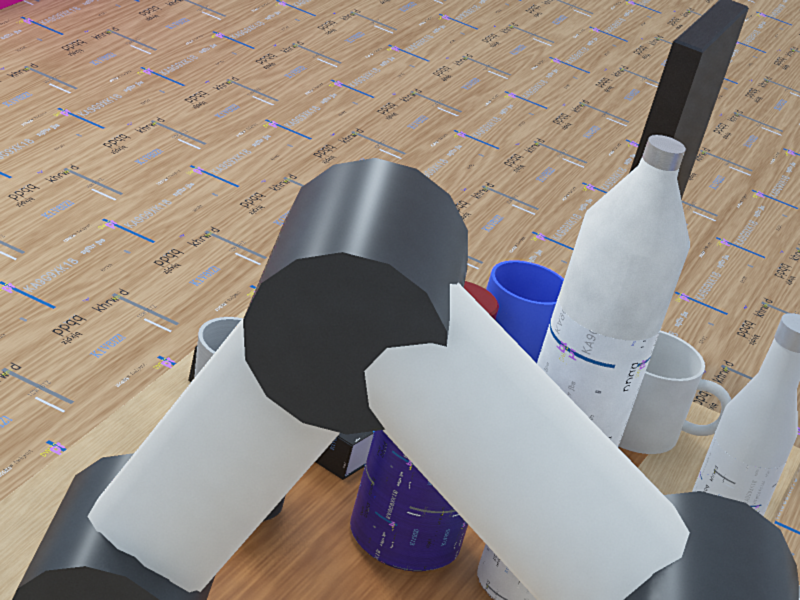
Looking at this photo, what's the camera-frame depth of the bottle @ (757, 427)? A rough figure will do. 1.4 m
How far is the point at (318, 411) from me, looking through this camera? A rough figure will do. 0.9 m
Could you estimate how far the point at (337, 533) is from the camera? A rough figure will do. 1.4 m
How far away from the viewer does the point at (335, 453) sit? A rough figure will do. 1.4 m
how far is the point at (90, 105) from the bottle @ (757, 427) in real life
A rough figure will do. 2.5 m
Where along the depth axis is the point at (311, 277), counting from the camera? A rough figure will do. 0.9 m
